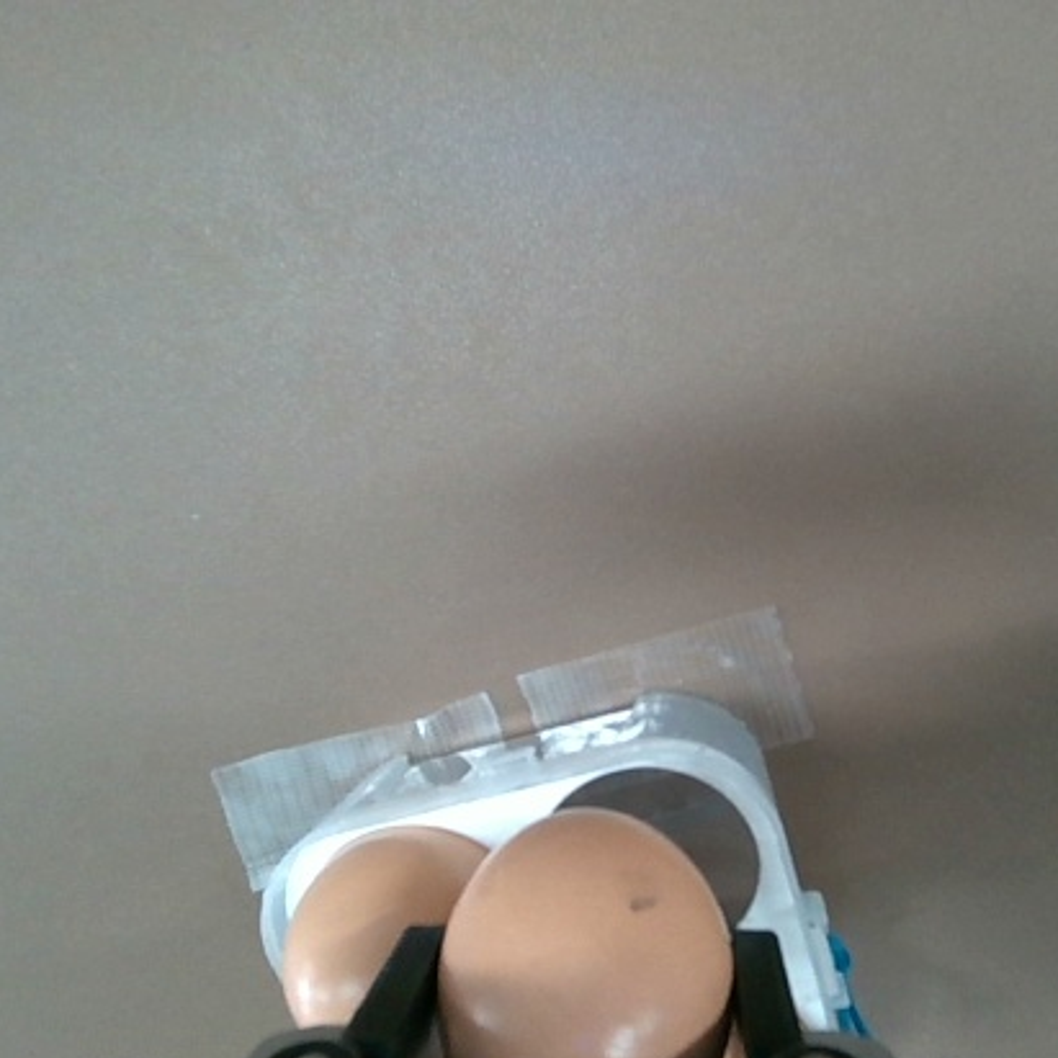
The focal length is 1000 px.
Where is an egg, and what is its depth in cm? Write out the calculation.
Location: (588, 964)
Endpoints: (442, 977), (726, 1004)
Size in the image = √((726 - 442)² + (1004 - 977)²) = 285 px
Actual size ≈ 3.9 cm
Distance = focal length × actual size / size in the image = 1000 × 3.9 / 285 = 13.7 cm
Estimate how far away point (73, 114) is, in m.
0.19
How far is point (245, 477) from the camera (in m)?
0.20
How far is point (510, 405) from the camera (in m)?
0.20
